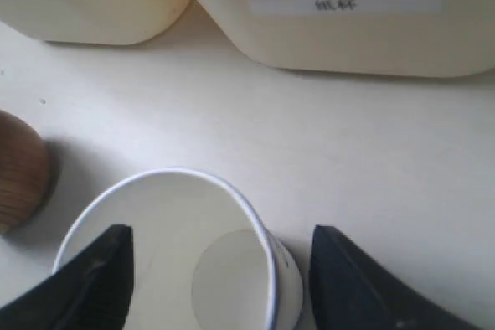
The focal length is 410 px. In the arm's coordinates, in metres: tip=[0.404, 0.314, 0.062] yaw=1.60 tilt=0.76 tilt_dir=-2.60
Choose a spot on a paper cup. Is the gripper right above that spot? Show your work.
Paper cup: at (219, 299)
Going straight down, the gripper lands at: (287, 259)
Gap right in the image ~ -0.036 m
Gap up in the image ~ -0.018 m
Image right, in the arm's axes = (cos(yaw), sin(yaw)) = (cos(1.60), sin(1.60)) = (-0.029, 1.000)
Image up, in the arm's axes = (-sin(yaw), cos(yaw)) = (-1.000, -0.029)
Move = gap right * image right + gap up * image up = -0.036 * (-0.029, 1.000) + (-0.018) * (-1.000, -0.029) = (0.019, -0.035) m
New position = tip + move = (0.404, 0.314) + (0.019, -0.035) = (0.423, 0.279) m
Distance to move = sqrt(0.019**2 + (-0.035)**2) = 0.040 m
Lined up (within 0.02 m)? 0.040 >= 0.02, so no
